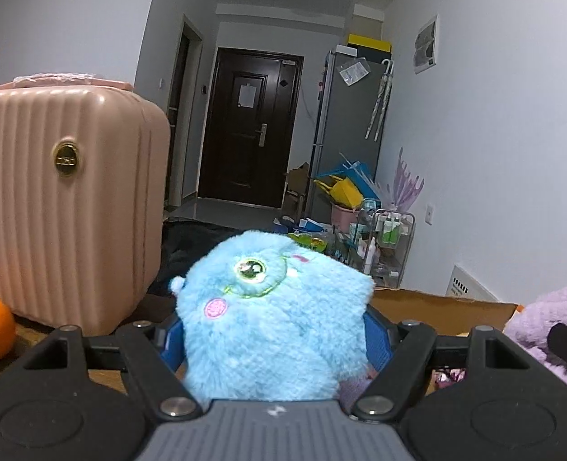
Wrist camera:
[request] distance camera the spot at (366, 57)
(1) 1.235 meters (2) 2.593 meters
[reply] (2) 2.593 meters
[request] Give the depth of the spot at (208, 24) relative to the camera.
(1) 3.556 meters (2) 8.992 meters (3) 14.299 meters (4) 5.655 meters
[reply] (1) 3.556 meters
[request] What's the distance to the pink ribbed suitcase at (40, 203) from the camera position?
(1) 0.229 meters (2) 1.166 meters (3) 0.394 meters (4) 0.678 meters
[reply] (1) 0.229 meters
